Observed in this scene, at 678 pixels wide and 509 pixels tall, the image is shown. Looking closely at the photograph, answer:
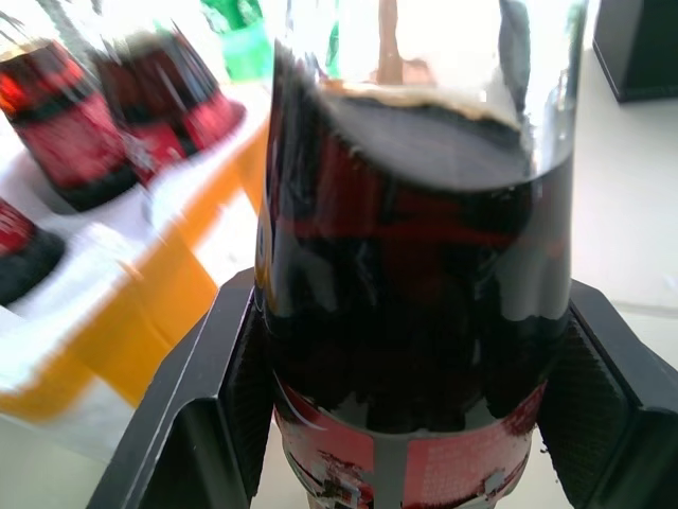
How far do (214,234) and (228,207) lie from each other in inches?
0.54

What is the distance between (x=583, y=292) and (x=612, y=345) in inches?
0.52

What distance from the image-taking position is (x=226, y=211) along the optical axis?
0.533ft

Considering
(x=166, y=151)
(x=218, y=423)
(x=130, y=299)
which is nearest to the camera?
(x=218, y=423)

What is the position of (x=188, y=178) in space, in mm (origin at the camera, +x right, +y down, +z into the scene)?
(-56, -29, 162)

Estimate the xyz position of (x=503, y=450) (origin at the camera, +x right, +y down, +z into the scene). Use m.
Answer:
(0.026, 0.030, 0.064)

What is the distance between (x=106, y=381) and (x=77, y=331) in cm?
1.8

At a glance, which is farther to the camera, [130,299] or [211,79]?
[211,79]

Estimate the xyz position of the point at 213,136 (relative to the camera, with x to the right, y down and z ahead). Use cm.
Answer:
(-5.0, -4.9, 17.6)

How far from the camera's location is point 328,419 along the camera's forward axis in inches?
2.36

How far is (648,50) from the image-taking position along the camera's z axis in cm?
28.9

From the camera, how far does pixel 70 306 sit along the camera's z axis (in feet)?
0.386

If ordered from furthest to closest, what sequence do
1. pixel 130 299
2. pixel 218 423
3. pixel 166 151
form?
pixel 166 151 → pixel 130 299 → pixel 218 423

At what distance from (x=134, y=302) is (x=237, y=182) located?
0.212 feet

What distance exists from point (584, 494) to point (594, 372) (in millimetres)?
20

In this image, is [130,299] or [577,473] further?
[130,299]

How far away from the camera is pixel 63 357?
0.111 m

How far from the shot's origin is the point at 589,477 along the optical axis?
6.2 cm

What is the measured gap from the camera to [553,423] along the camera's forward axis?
6.9 centimetres

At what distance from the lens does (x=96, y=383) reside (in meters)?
0.119

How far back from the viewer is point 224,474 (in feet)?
0.202

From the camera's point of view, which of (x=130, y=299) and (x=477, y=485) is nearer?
(x=477, y=485)
